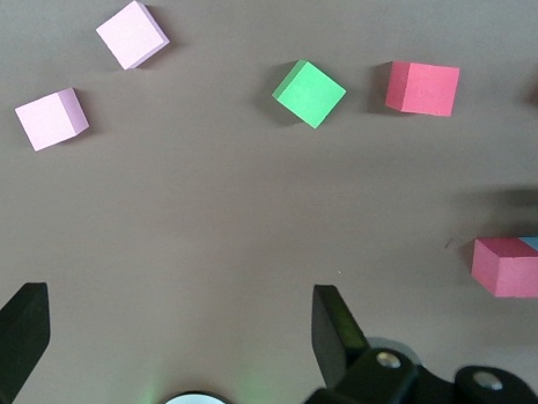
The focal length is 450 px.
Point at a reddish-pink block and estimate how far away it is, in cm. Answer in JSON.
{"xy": [507, 266], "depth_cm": 58.8}
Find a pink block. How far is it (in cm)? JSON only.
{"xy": [133, 37], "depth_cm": 54.4}
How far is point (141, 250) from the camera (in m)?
0.672
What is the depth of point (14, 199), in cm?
66.2
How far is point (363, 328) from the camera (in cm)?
68.6
